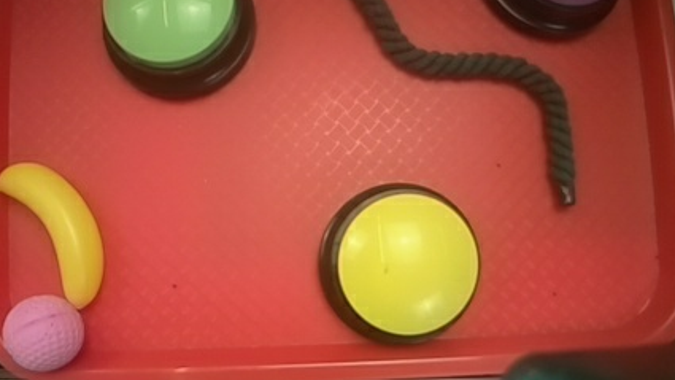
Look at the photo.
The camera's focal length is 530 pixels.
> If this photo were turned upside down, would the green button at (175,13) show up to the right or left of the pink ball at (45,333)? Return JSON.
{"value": "left"}
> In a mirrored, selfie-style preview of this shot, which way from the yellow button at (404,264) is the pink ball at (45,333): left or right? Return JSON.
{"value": "right"}
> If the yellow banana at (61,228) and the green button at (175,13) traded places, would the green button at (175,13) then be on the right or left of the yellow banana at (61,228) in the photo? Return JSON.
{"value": "left"}
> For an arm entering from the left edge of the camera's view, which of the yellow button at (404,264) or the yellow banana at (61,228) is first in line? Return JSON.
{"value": "the yellow banana"}
